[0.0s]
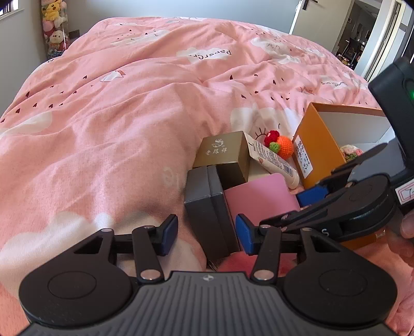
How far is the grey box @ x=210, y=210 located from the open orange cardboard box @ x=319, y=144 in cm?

around 19.6 cm

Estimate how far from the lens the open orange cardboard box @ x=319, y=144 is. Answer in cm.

around 24.6 cm

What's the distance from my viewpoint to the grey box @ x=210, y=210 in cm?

around 16.1 cm

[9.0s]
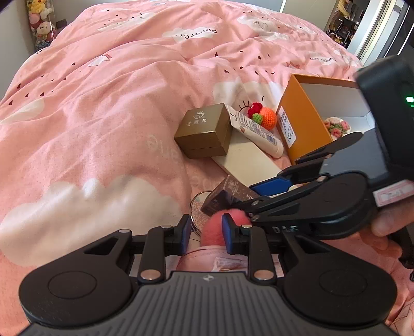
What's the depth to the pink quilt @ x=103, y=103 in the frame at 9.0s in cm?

around 20.5 cm

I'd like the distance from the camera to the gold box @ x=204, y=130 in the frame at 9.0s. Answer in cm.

around 22.9 cm

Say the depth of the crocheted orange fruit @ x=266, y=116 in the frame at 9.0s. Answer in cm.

around 31.1 cm

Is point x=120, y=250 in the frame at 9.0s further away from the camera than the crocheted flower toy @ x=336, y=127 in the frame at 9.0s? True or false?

false

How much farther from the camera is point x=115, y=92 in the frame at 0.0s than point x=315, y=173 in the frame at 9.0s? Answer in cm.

9.1 cm

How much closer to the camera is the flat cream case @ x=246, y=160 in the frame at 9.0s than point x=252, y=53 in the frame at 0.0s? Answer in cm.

32.1 cm

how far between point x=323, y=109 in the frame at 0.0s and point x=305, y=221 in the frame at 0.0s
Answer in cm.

around 22.6 cm

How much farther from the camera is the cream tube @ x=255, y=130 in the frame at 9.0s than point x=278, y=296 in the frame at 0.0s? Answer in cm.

23.5 cm

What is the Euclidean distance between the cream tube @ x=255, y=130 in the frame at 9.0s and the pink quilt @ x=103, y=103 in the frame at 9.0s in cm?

around 21.8 cm

